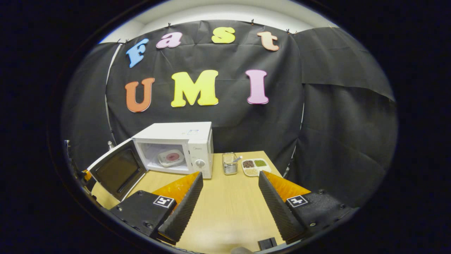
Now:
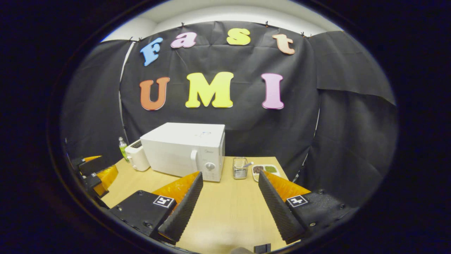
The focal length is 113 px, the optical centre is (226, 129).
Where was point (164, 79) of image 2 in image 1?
[149, 80]
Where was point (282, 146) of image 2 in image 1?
[270, 140]
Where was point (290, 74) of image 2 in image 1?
[274, 70]
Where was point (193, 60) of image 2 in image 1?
[178, 60]
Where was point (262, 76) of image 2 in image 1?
[246, 72]
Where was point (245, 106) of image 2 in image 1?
[231, 102]
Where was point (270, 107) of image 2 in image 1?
[255, 102]
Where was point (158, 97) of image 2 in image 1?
[143, 98]
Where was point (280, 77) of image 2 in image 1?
[264, 72]
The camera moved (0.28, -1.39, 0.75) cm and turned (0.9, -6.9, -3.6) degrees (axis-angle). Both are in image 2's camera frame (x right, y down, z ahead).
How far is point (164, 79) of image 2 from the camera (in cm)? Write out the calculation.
Same point in image 1: (149, 80)
Lens distortion: too large to triangulate
Depth ≈ 71.2 cm
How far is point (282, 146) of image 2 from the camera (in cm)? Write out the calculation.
Same point in image 1: (270, 140)
Lens distortion: too large to triangulate
Depth ≈ 87.2 cm
